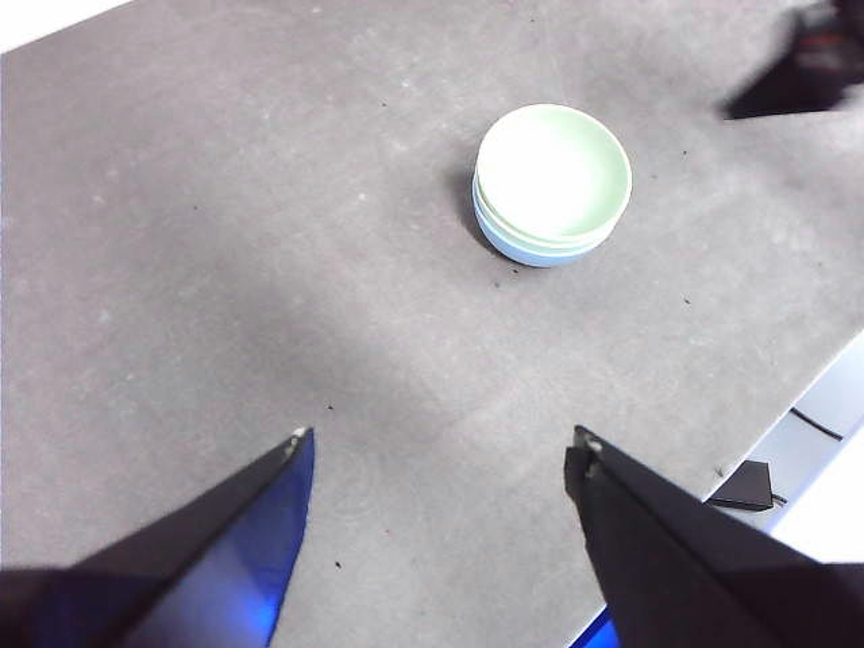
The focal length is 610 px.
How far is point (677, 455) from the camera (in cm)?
52.9
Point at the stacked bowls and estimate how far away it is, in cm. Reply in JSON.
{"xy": [552, 184], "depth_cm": 62.1}
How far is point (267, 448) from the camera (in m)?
0.50
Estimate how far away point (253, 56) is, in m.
0.69
